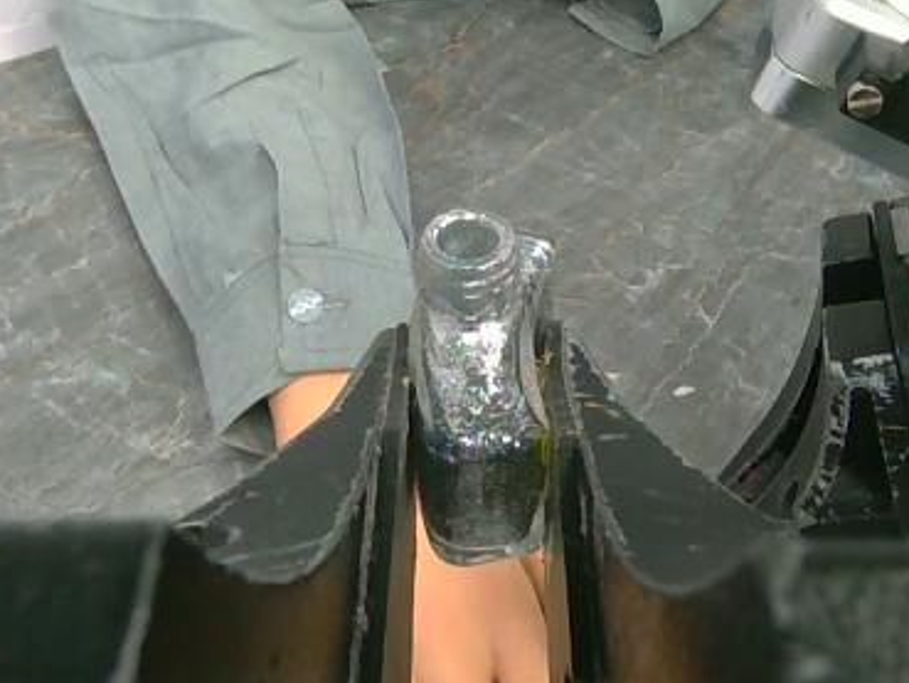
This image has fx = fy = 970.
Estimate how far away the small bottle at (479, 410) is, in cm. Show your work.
True span ≈ 4.4 cm
Endpoints: (478, 561), (482, 213)
Span in pixels = √((482 − 478)² + (561 − 213)²) = 348 px
Distance from the camera = focal length × true span ÷ span in pixels = 970 × 4.4 ÷ 348 = 12.3 cm
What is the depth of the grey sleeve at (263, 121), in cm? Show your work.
True span ≈ 12.3 cm
Endpoints: (118, 183), (377, 74)
Span in pixels = √((377 − 118)² + (183 − 74)²) = 281 px
Distance from the camera = focal length × true span ÷ span in pixels = 970 × 12.3 ÷ 281 = 42.5 cm
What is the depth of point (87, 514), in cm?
31.6
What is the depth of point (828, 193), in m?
0.454
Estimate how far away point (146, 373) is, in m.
0.358
